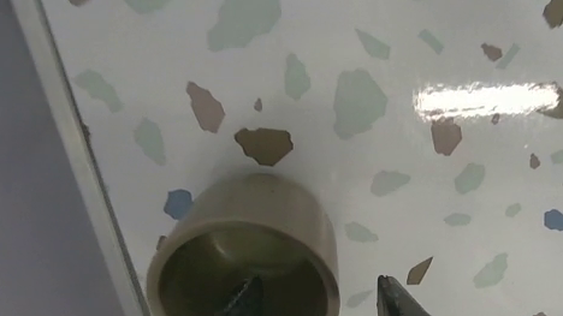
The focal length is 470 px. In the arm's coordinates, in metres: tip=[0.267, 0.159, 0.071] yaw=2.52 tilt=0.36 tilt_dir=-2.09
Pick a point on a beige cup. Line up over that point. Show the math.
Beige cup: pixel (255, 225)
Spot straight below the gripper: (323, 264)
Offset right in the picture ≈ -0.021 m
Offset up in the picture ≈ 0.016 m
Picture right, in the arm's axes = (cos(yaw), sin(yaw)) = (cos(2.52), sin(2.52)) = (-0.813, 0.582)
Picture up, in the arm's axes = (-sin(yaw), cos(yaw)) = (-0.582, -0.813)
Move = offset right × picture right + offset up × picture up = -0.021 × (-0.813, 0.582) + 0.016 × (-0.582, -0.813) = (0.008, -0.025) m
Target = tip + move = (0.267, 0.159) + (0.008, -0.025) = (0.275, 0.134) m
Distance to move = √(0.008² + (-0.025)²) = 0.026 m
Lined up to begin with (within 0.02 m)? 0.026 ≥ 0.02, so no
